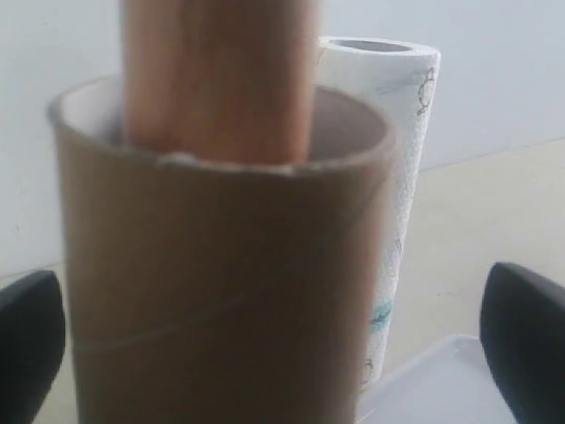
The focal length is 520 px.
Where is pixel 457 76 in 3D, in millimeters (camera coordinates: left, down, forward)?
(-249, -194, 739)

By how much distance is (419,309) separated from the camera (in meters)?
0.483

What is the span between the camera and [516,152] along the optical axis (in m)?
0.912

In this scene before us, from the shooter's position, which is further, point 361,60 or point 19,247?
point 19,247

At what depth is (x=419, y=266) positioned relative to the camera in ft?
1.811

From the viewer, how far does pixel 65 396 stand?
374 mm

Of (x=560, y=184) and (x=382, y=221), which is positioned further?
(x=560, y=184)

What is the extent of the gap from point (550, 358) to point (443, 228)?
555mm

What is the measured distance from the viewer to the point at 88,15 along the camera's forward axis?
17.22 inches

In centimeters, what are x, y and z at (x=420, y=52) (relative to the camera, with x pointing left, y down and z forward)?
(-7.9, -9.2, 29.5)

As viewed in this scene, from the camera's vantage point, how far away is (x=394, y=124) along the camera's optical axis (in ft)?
0.971

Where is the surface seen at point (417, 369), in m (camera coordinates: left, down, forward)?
(-0.104, 0.121, 0.409)

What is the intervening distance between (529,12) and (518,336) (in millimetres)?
799

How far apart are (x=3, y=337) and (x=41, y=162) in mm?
413

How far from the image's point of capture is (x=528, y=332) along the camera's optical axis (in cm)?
10.6

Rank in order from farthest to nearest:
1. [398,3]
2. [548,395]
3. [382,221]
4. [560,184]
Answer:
[560,184]
[398,3]
[382,221]
[548,395]

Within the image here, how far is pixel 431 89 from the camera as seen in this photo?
1.006 feet

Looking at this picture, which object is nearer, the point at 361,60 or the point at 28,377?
the point at 28,377

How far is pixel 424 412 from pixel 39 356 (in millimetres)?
325

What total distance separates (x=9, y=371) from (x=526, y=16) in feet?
2.784

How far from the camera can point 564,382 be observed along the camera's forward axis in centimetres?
9.6

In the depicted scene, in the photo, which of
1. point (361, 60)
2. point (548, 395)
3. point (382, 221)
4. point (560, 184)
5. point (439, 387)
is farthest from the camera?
point (560, 184)

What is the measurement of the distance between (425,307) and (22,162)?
38.6 centimetres
